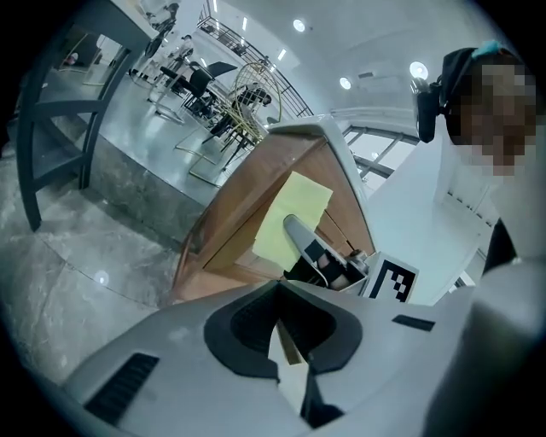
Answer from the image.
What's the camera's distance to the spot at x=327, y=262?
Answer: Roughly 14.3 cm.
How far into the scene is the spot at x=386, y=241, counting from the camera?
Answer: 197.2 cm.
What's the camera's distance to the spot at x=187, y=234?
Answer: Depth: 61.7 cm.
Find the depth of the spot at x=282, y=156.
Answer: Around 22.3 cm.
